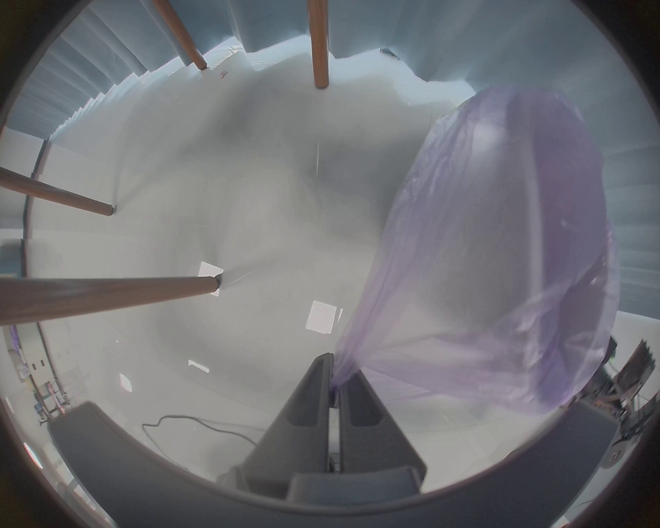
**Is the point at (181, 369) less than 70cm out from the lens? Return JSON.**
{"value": true}

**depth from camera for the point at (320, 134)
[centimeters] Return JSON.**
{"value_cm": 25.2}

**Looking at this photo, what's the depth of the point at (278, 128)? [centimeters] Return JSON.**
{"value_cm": 25.0}

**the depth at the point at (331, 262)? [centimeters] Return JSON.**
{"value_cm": 26.8}

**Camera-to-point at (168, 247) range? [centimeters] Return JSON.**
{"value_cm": 25.5}

